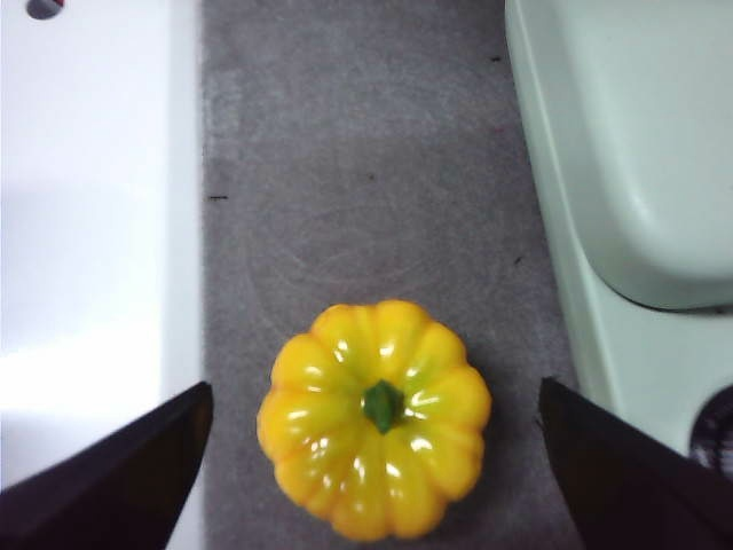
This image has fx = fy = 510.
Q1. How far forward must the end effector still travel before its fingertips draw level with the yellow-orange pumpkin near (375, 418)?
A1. ~30 mm

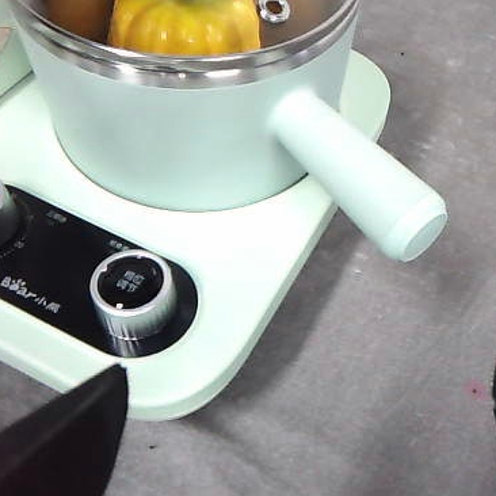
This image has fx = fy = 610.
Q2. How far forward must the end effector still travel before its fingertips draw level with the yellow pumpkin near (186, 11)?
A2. ~226 mm

